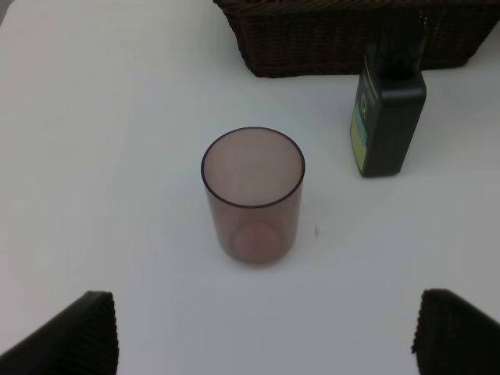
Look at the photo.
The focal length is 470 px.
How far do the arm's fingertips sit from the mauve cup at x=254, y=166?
My estimate: 24.3 centimetres.

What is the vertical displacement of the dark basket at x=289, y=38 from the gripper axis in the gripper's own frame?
2.9 centimetres up in the tool frame.

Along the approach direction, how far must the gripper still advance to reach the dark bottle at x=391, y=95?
Looks like 25.3 centimetres.

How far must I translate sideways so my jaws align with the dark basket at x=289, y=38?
It comes to 3.4 centimetres to the right.

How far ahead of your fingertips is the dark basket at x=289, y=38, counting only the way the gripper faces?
Approx. 39.3 centimetres.

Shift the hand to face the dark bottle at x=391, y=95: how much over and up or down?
Needs 10.1 centimetres to the right and 0.2 centimetres up to point at the dark bottle at x=391, y=95.

